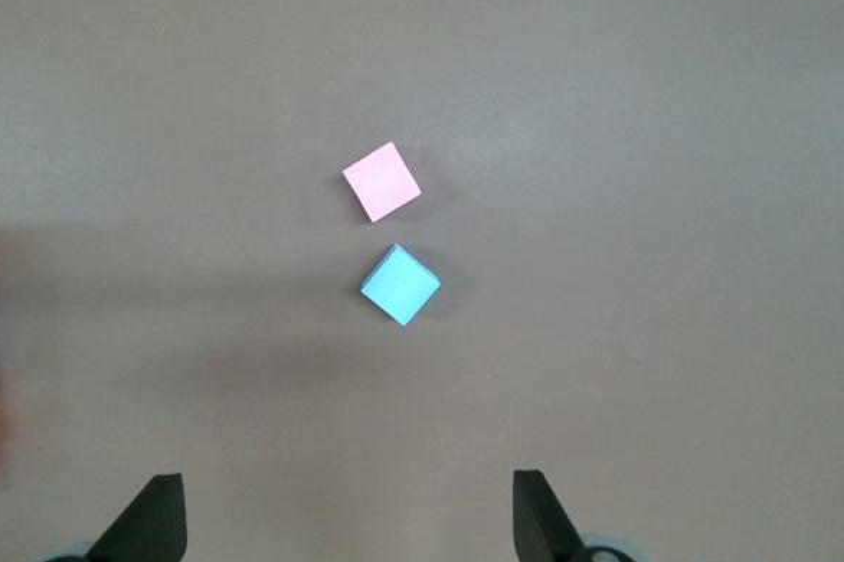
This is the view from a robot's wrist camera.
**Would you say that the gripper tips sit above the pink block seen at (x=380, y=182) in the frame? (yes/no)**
No.

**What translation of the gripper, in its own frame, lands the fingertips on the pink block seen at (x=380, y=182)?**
0.009 metres right, 0.110 metres up, 0.424 metres forward.

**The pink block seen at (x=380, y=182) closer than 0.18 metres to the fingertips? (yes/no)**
No.

